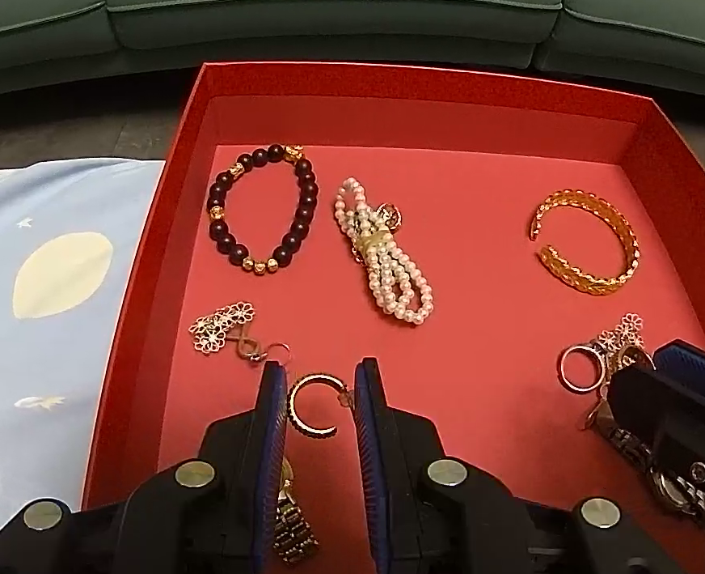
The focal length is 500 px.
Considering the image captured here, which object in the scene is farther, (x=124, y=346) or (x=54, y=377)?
(x=54, y=377)

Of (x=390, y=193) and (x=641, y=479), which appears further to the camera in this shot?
(x=390, y=193)

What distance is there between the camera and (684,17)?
647 mm

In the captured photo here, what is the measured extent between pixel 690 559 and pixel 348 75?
0.250 meters

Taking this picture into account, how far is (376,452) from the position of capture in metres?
0.091

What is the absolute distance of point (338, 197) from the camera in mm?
217

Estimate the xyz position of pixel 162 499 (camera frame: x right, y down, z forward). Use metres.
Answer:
(-0.030, 0.034, 0.071)

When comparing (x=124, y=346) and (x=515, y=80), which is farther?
(x=515, y=80)

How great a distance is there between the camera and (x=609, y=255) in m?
0.219

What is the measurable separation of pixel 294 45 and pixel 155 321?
642 millimetres

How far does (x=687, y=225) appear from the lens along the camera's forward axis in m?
0.206

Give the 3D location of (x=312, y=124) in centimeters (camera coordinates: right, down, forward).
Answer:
(-1.9, -7.9, 23.5)

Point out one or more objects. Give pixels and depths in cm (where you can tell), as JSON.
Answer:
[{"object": "flower earring", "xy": [225, 326], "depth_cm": 17.9}, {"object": "gold watch", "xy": [293, 520], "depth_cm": 13.4}, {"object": "small gold hoop", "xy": [314, 405]}, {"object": "red tray", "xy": [160, 229], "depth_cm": 15.7}, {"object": "gold cuff", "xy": [588, 241], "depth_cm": 22.3}, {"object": "dark bead bracelet", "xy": [263, 209]}]

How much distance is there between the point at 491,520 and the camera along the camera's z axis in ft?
0.228

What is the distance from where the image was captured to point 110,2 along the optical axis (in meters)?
0.569

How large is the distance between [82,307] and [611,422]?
0.691 ft

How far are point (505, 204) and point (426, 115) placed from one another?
0.191 feet

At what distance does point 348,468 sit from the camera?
0.513 ft
